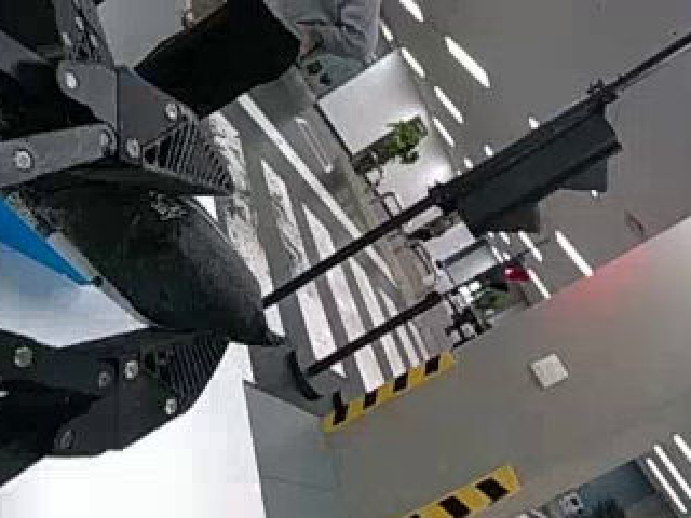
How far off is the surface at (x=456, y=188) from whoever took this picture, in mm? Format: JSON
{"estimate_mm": 1947}

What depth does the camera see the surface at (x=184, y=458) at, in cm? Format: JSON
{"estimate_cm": 42.6}

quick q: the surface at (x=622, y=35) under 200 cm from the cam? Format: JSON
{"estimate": false}

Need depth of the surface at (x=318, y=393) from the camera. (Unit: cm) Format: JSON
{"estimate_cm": 267.7}

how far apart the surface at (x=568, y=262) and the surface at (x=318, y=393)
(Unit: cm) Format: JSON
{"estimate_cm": 561.3}

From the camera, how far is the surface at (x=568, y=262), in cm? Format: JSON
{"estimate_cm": 694.3}

